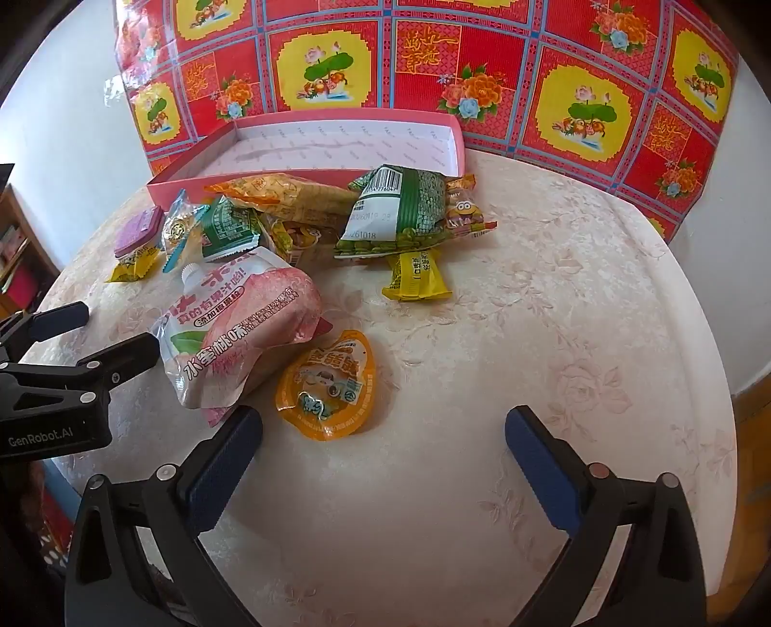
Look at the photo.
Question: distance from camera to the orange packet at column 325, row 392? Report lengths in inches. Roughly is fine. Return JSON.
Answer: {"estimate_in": 4}

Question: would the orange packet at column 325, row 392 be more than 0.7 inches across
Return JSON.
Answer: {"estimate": true}

